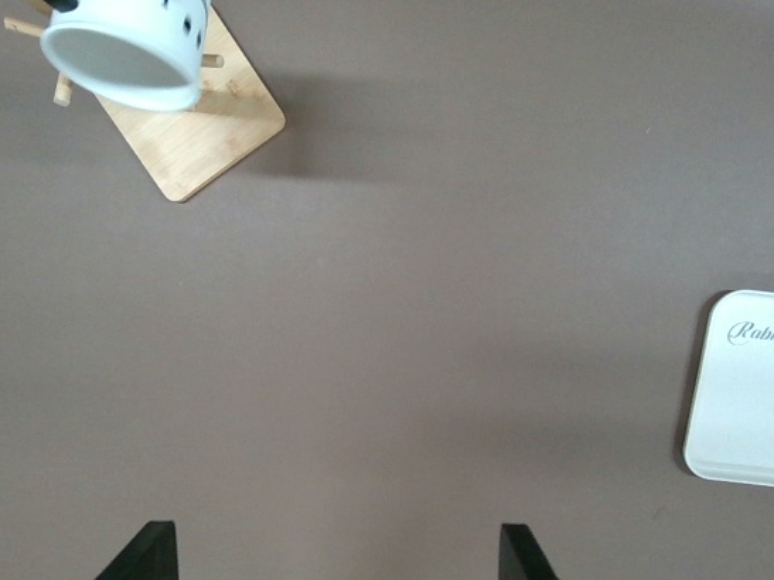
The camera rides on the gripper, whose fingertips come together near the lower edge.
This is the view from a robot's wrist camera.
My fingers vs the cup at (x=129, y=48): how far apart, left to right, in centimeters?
left: 14.1 centimeters
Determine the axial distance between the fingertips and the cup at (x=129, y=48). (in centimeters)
19.5 centimeters
